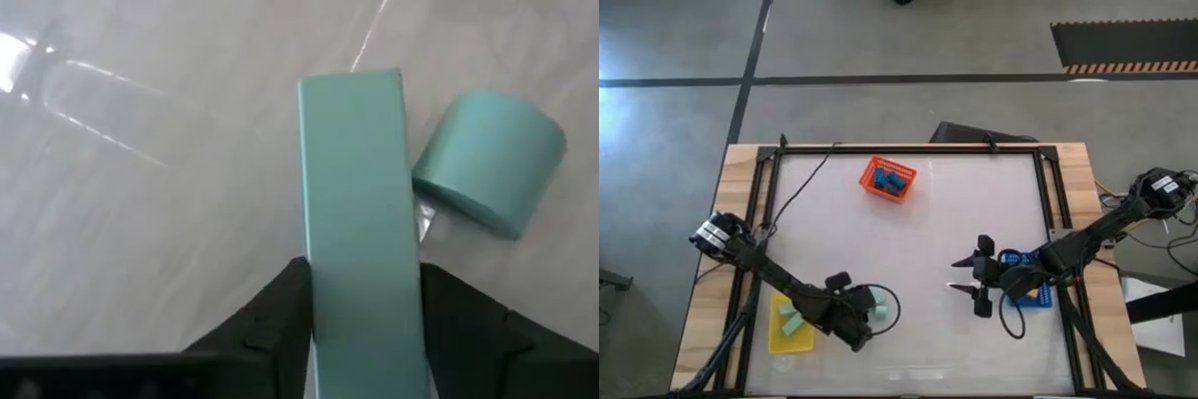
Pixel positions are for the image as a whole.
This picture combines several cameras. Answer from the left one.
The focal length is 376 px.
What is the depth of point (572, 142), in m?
0.102
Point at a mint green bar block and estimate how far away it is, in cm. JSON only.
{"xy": [351, 208], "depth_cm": 9.6}
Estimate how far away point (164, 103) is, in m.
0.115
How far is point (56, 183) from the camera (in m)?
0.117
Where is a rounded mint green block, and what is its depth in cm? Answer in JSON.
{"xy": [490, 162], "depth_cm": 9.0}
